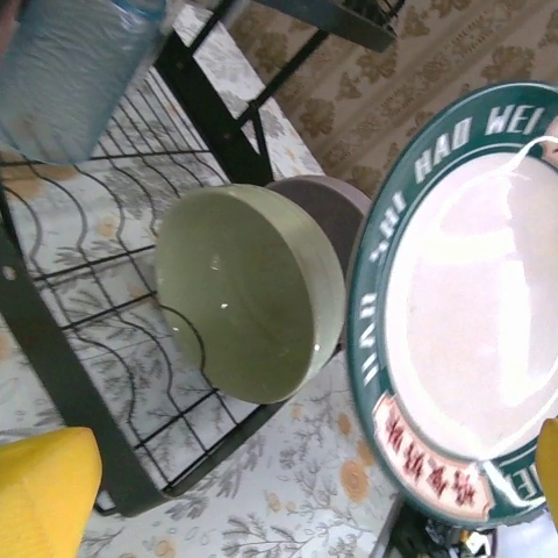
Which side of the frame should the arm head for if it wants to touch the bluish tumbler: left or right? Left
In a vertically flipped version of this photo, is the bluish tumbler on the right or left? Left
